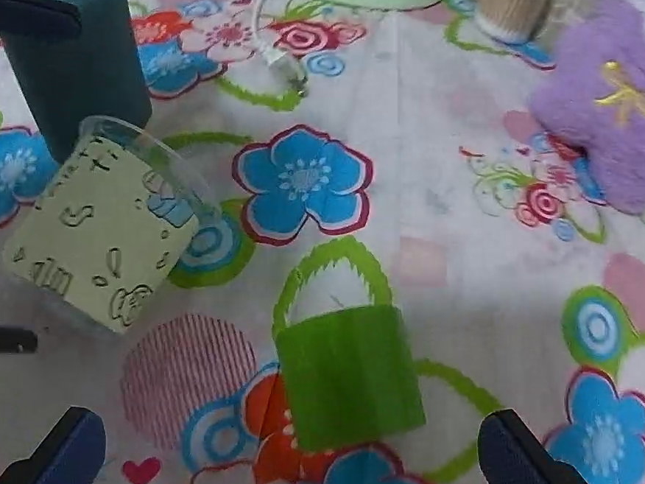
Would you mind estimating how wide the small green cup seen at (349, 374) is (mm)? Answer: 47 millimetres.
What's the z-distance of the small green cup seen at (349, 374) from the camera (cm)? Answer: 14.9 centimetres.
